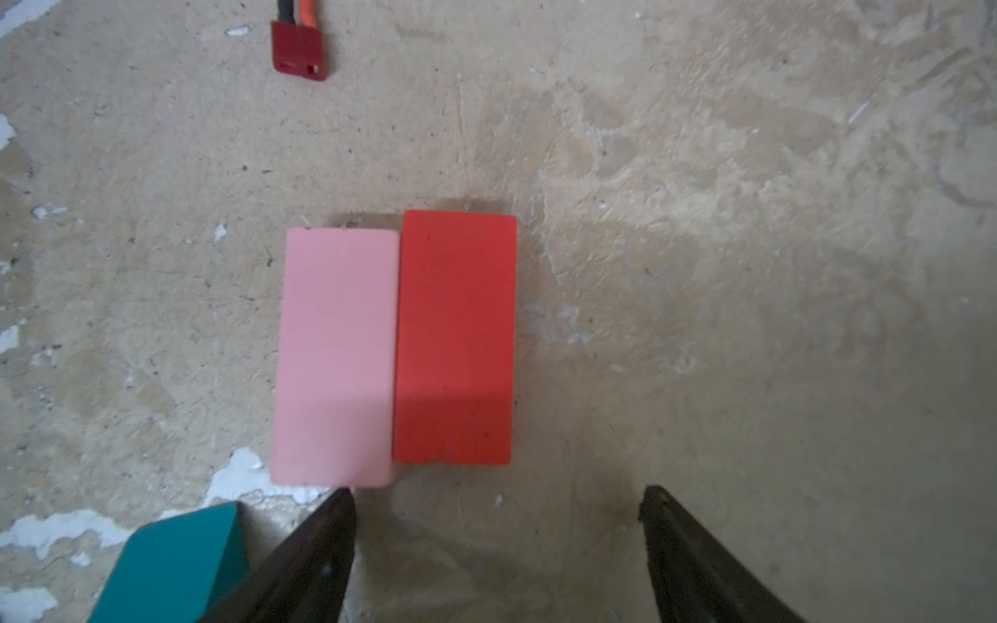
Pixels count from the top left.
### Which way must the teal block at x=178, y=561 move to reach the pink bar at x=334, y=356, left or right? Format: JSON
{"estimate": "right"}

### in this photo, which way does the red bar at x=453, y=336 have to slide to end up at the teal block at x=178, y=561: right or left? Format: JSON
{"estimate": "left"}

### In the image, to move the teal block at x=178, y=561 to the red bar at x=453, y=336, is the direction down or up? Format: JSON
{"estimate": "up"}

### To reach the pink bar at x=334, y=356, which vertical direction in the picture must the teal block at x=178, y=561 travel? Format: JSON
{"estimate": "up"}

